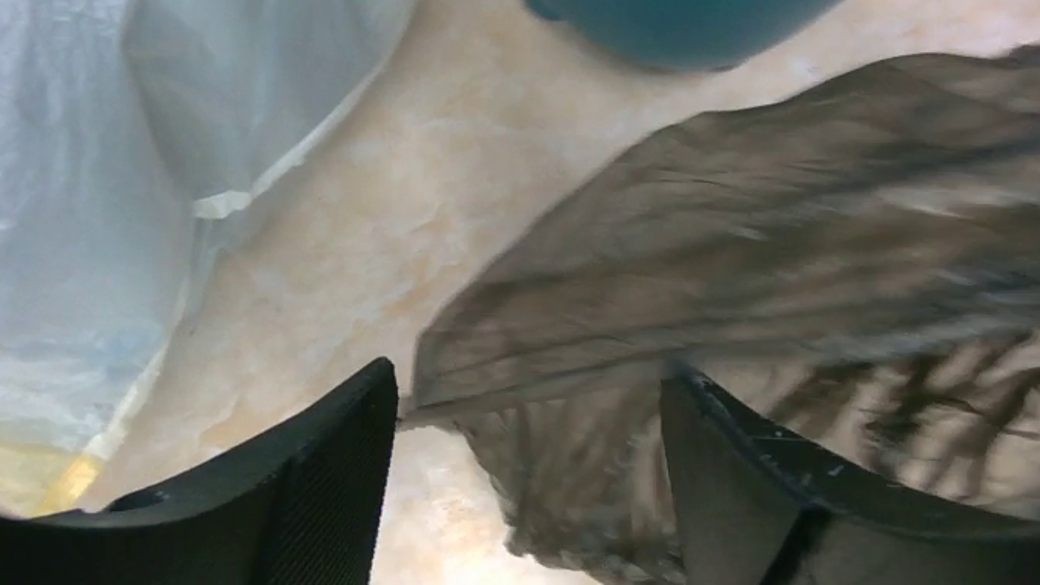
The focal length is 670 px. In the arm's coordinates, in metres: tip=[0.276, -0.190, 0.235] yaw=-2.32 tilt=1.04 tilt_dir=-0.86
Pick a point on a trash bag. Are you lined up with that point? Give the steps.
Trash bag: at (117, 63)
Going straight down, the gripper lands at: (459, 389)
Gap right in the image ≈ -0.109 m
Gap up in the image ≈ 0.088 m
Image right, in the arm's axes = (cos(yaw), sin(yaw)) = (cos(-2.32), sin(-2.32)) = (-0.681, -0.732)
Image up, in the arm's axes = (-sin(yaw), cos(yaw)) = (0.732, -0.681)
Move = gap right × image right + gap up × image up = -0.109 × (-0.681, -0.732) + 0.088 × (0.732, -0.681) = (0.139, 0.020) m
Target = tip + move = (0.276, -0.190) + (0.139, 0.020) = (0.415, -0.170) m
Length of the move = √(0.139² + 0.020²) = 0.140 m
Lined up (within 0.02 m)? 0.140 ≥ 0.02, so no
